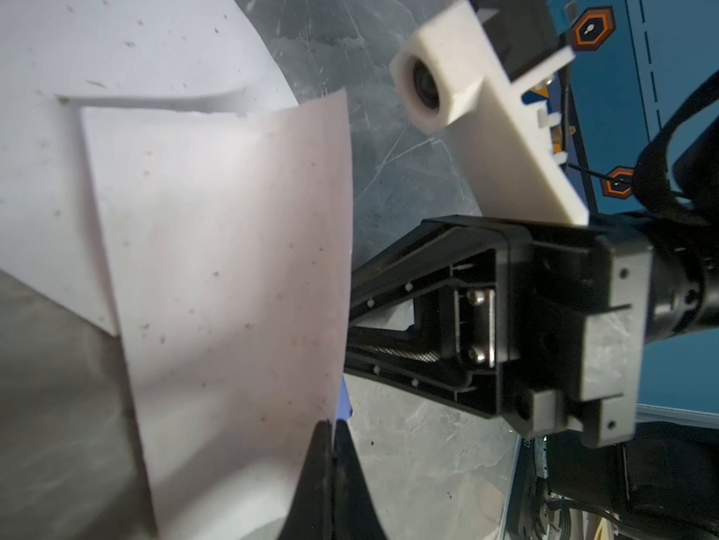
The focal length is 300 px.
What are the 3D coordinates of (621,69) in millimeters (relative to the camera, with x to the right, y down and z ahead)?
(330, -239, 412)

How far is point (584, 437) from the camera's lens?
113mm

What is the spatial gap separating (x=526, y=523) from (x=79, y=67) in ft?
1.41

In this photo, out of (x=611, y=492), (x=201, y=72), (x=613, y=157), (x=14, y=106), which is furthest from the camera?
(x=613, y=157)

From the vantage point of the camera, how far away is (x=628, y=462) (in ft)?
0.98

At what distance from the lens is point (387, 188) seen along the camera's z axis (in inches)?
7.94

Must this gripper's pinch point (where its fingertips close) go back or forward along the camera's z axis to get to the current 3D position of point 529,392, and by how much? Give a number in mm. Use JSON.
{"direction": "forward", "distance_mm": 18}

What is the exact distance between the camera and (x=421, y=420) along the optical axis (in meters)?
0.20

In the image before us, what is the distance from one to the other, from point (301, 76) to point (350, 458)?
0.16 metres

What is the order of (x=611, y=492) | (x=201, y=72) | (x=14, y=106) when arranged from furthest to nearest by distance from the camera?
1. (x=611, y=492)
2. (x=201, y=72)
3. (x=14, y=106)

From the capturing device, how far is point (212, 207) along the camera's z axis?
3.57 inches

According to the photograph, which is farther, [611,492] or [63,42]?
[611,492]

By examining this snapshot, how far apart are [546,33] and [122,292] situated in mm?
158

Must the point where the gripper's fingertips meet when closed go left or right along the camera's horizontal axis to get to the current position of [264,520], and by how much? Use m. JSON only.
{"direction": "left", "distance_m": 0.025}

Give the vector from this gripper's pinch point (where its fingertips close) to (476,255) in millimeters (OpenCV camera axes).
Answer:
(51, -54, 20)

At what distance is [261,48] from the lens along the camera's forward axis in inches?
5.27

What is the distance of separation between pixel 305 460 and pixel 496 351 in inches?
3.10

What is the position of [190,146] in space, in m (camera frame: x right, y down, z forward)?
(-0.056, -0.038, 0.094)

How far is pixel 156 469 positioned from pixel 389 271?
0.10m

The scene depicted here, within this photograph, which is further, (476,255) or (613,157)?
(613,157)

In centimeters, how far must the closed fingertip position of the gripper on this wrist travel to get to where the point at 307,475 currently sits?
2.5

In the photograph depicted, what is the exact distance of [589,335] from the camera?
0.10m

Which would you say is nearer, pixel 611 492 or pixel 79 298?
pixel 79 298

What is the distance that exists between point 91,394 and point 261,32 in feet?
0.49

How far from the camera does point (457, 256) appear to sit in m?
0.11

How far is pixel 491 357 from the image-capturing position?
0.392ft

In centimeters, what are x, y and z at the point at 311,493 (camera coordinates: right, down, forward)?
(-1.1, 4.6, 6.6)
